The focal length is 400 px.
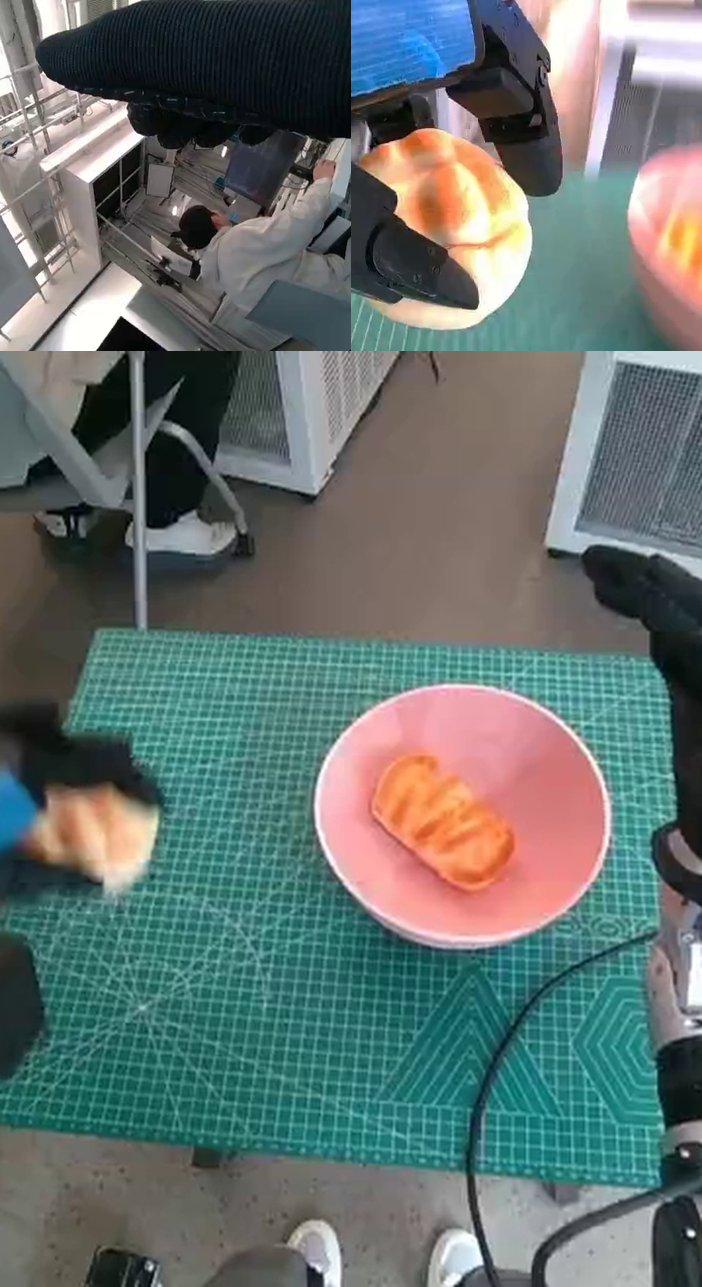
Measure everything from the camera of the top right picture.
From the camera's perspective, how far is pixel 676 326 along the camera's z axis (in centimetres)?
24.8

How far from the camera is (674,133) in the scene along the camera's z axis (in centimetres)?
114.5

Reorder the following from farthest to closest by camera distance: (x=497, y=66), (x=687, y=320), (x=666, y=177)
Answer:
1. (x=666, y=177)
2. (x=687, y=320)
3. (x=497, y=66)

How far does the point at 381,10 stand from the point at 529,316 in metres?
0.291

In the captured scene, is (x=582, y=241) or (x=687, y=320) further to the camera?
(x=582, y=241)

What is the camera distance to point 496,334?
298 mm

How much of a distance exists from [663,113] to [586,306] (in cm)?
87.3

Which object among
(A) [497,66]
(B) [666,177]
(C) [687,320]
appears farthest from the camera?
(B) [666,177]

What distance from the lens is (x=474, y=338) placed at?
0.960 feet

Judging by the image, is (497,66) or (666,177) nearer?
(497,66)

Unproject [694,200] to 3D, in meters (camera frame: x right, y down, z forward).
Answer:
(0.139, 0.021, 0.344)

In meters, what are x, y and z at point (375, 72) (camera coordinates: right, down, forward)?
(-0.024, -0.017, 0.062)

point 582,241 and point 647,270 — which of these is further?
point 582,241

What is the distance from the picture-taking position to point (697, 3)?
1.063m

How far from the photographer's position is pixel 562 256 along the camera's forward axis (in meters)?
0.377

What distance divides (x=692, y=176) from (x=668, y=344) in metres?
0.135

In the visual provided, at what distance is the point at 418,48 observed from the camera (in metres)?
0.067

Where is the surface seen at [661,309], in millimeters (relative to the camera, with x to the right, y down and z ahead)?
(84, 84, 257)

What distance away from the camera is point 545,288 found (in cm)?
34.1

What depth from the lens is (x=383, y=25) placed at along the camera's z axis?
0.202 ft

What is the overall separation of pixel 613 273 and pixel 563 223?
76mm

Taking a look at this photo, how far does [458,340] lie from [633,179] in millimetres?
306
